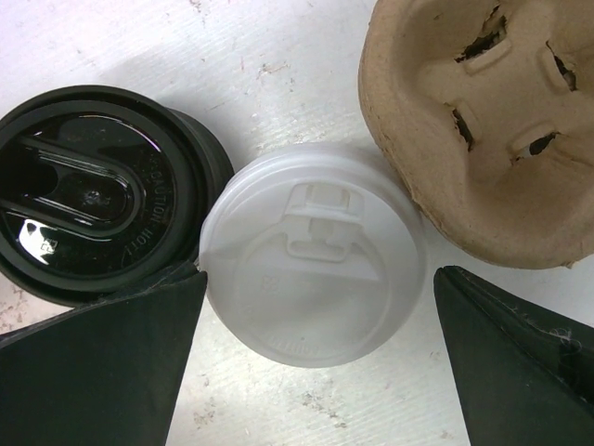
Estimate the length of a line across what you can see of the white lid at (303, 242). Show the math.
Real size ≈ 8.5 cm
Edges: (251, 164), (374, 347)
Apparent size = √((374 − 251)² + (347 − 164)²) = 220 px
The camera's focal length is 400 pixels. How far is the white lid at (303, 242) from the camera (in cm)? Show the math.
Depth = focal length × real size / apparent size = 400 × 8.5 / 220 = 15.5 cm
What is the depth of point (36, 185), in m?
0.144
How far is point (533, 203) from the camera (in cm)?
14.2
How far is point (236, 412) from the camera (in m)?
0.226
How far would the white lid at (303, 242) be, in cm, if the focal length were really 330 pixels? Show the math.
Depth = focal length × real size / apparent size = 330 × 8.5 / 220 = 12.8 cm
